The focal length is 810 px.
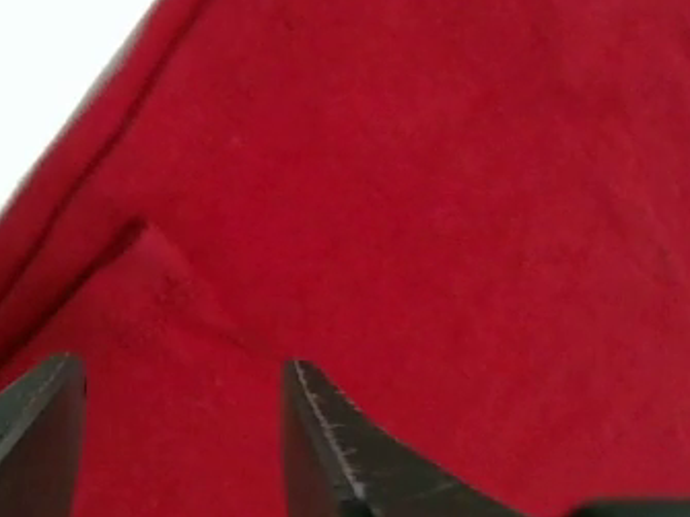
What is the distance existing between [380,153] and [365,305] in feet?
0.148

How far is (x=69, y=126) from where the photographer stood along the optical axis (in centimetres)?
16.9

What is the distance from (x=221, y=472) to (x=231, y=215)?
7.6 cm

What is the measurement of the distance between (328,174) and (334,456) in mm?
131

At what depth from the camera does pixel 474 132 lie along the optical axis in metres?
0.248

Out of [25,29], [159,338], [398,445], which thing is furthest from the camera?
[159,338]

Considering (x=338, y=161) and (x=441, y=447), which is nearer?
(x=338, y=161)

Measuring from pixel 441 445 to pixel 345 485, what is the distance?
20.3 centimetres

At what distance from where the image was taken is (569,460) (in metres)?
0.338

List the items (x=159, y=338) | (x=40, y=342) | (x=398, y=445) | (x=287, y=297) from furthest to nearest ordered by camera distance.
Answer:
1. (x=287, y=297)
2. (x=159, y=338)
3. (x=40, y=342)
4. (x=398, y=445)

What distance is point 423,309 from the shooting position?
25.7 cm

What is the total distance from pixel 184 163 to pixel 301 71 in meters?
0.039

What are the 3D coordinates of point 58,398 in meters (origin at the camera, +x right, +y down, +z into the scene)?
(-0.047, 0.023, 0.128)

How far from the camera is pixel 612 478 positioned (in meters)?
0.364

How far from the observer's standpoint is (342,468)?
92 mm

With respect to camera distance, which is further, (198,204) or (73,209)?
(198,204)

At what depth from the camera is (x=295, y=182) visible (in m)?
0.213

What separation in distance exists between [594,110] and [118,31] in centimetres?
16.8

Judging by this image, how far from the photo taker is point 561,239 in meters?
0.289

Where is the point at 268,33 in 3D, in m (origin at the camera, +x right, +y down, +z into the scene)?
(-0.018, -0.053, 0.194)

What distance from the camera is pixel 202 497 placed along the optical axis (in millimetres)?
225

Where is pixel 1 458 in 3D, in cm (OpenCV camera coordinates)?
(-4.2, 2.4, 9.3)
